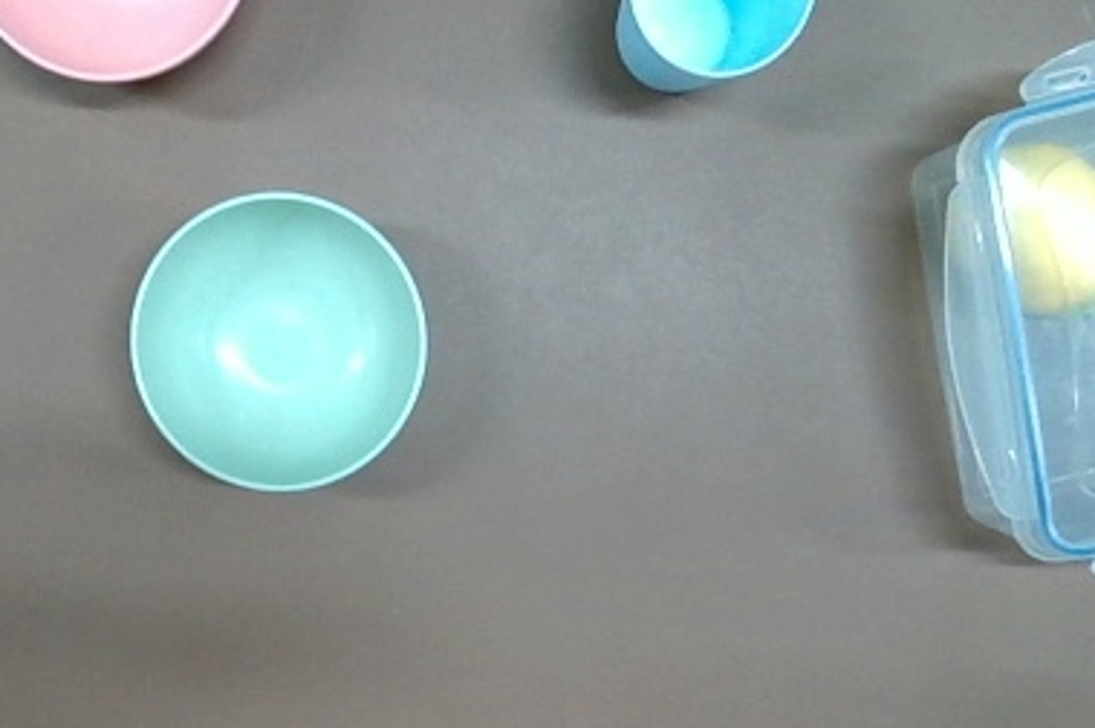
**Question:** Determine the physical width of the bowl seen at (278,339). Use millimeters. Answer in JSON.
**Answer:** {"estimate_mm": 139}

**Question:** How far is the bowl seen at (278,339) from me, looking through this camera? Use millimeters. Answer in JSON.
**Answer:** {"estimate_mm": 555}

